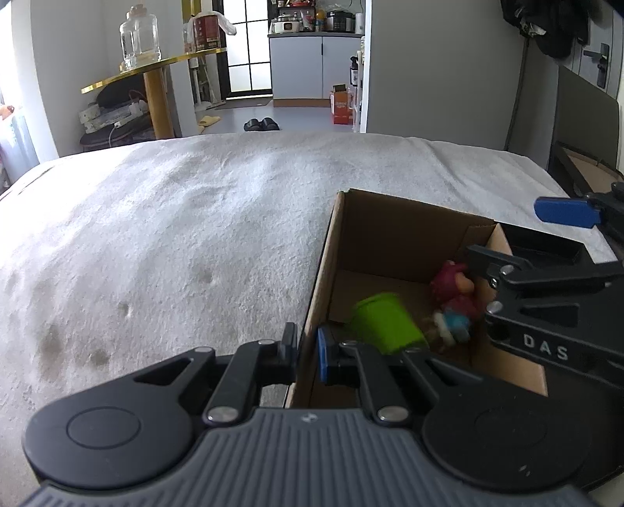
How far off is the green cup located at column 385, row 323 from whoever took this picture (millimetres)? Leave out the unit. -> 207
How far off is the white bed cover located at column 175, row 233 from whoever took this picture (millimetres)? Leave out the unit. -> 382
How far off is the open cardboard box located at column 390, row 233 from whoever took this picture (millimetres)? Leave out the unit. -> 264
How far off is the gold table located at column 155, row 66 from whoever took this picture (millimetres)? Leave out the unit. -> 631
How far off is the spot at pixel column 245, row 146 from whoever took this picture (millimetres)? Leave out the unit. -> 641
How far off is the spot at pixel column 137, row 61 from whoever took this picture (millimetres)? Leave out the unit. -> 596
